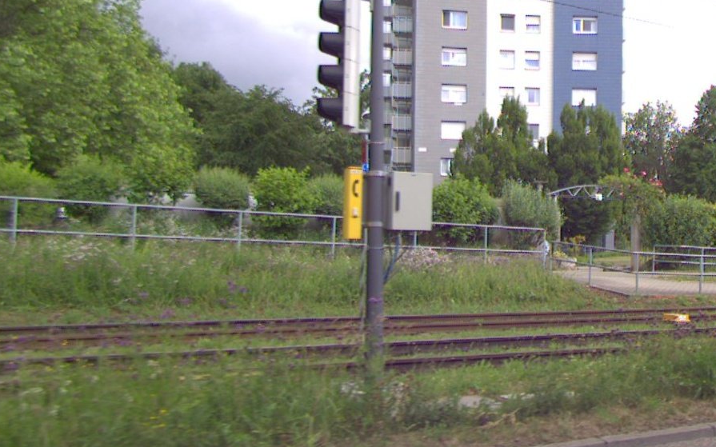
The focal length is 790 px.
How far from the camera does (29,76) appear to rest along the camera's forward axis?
108 feet

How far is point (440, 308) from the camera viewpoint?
560 inches

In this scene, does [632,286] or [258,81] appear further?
[258,81]

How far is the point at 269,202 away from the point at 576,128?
103 ft

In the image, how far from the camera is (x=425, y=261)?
1704cm

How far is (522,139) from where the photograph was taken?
50899mm

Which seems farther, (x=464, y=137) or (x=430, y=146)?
(x=430, y=146)

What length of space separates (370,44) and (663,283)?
1384 centimetres

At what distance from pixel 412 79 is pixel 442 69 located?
2.42m

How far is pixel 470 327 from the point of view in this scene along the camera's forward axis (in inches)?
466

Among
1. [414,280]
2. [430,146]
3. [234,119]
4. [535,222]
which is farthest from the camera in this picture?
[234,119]

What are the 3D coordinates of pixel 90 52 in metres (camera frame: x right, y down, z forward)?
(-10.26, -6.53, 34.42)

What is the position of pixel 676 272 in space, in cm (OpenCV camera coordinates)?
(887, 132, 2083)

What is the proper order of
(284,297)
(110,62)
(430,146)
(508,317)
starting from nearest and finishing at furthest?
1. (508,317)
2. (284,297)
3. (110,62)
4. (430,146)

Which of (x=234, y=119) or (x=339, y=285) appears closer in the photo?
(x=339, y=285)

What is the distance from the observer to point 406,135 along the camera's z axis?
235 feet

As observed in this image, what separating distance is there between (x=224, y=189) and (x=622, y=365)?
15.4 metres

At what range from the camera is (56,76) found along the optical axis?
33.4 meters

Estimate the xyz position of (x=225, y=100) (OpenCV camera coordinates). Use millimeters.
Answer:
(-12636, -11744, 83111)

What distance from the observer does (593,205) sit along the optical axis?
47.0 metres

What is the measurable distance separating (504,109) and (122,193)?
35.7 meters

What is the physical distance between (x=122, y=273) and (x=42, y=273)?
115 cm

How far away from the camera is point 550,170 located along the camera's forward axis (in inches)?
1853
